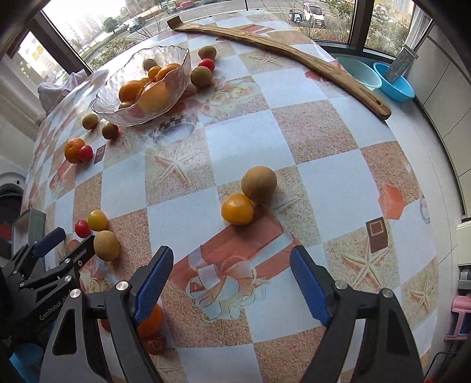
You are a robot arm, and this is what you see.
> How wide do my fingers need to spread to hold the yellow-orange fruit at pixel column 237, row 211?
2.2 centimetres
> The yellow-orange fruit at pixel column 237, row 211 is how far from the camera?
11.6 centimetres
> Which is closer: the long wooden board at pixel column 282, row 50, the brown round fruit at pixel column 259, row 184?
the brown round fruit
